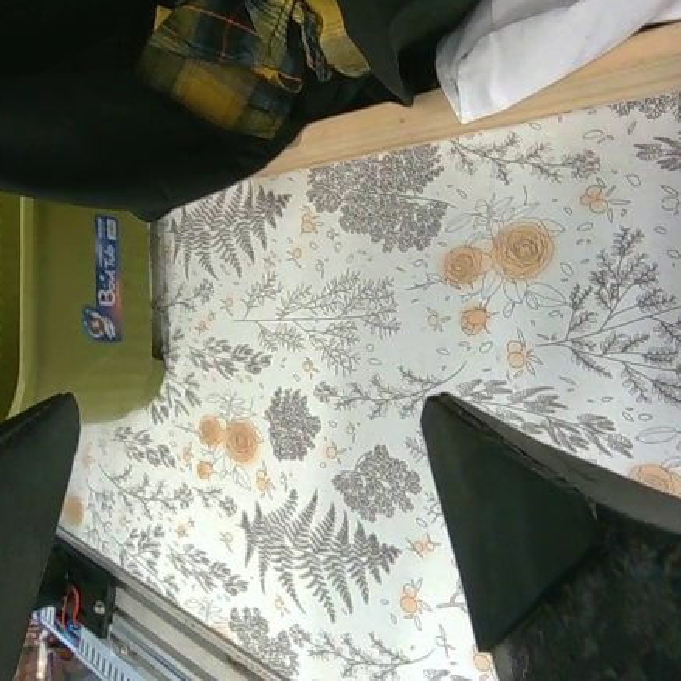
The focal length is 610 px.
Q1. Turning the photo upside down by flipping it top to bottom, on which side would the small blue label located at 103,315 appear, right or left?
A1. left

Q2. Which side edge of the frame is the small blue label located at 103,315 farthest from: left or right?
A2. right

